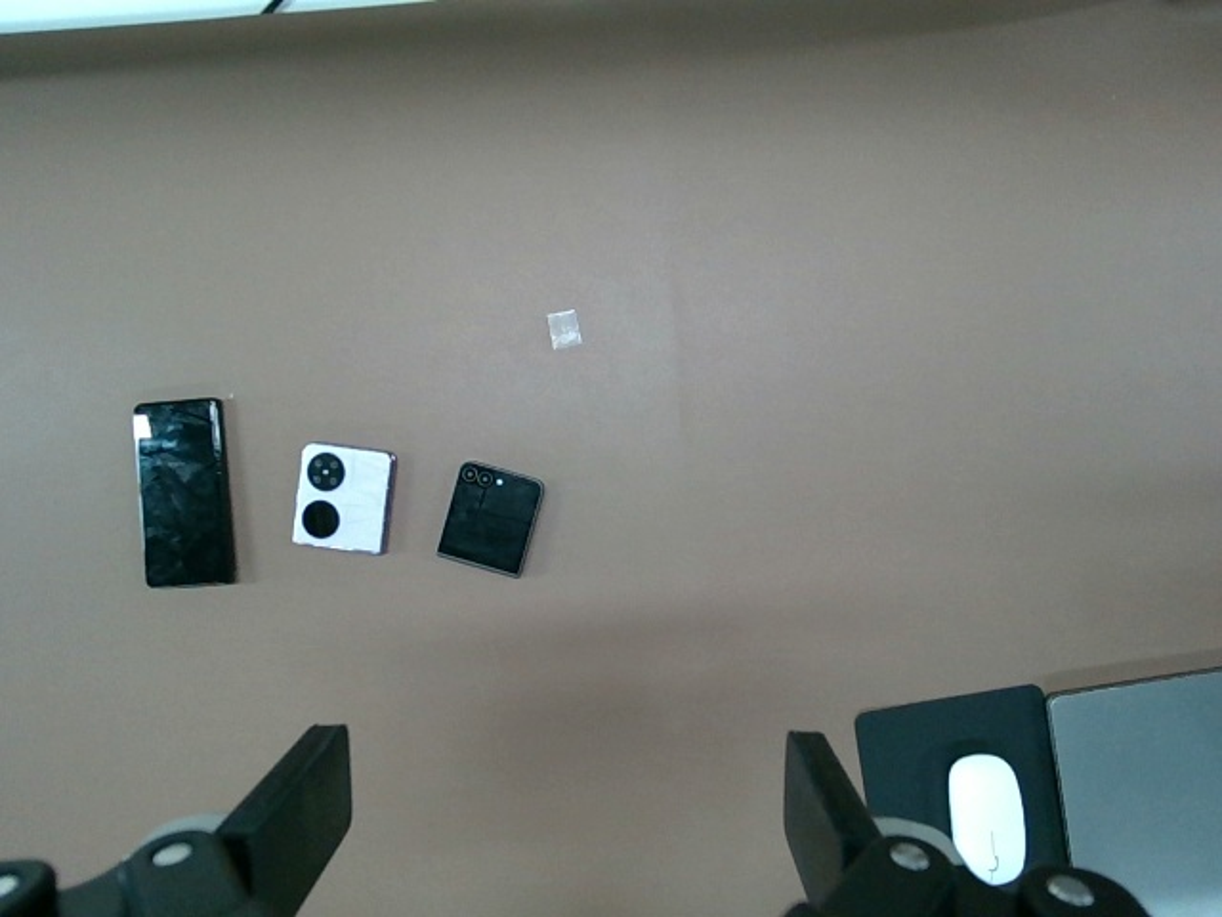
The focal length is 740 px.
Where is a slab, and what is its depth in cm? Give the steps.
Pixel: (188, 491)
Opposite edges: (177, 402), (192, 585)
Apparent span = √((192 - 177)² + (585 - 402)²) = 184 px
Actual span ≈ 15.5 cm
Distance = focal length · actual span / apparent span = 740 · 15.5 / 184 = 62.3 cm
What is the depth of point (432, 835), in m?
0.630
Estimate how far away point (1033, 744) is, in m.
0.620
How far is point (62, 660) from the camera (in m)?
0.630
